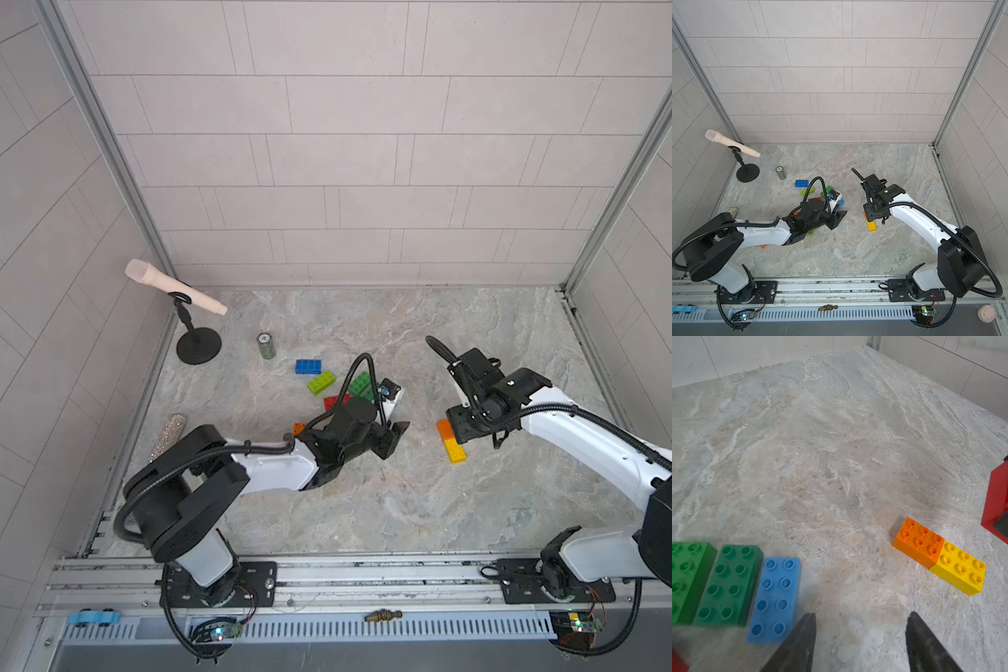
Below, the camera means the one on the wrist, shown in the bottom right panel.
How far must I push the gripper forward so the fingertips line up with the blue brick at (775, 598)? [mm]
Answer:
Close to 45 mm.
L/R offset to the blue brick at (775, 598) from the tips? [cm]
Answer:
Best guess: 7.0 cm left.
